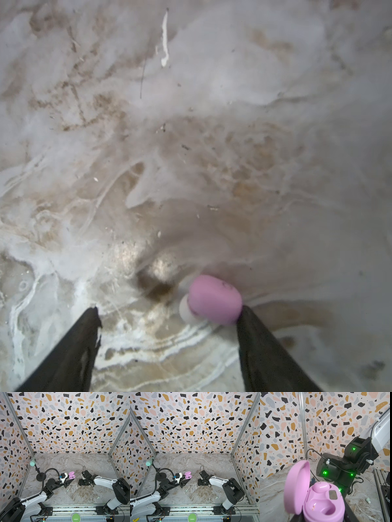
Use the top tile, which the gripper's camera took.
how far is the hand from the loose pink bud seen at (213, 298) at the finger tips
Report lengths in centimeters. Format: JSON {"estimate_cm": 2.3}
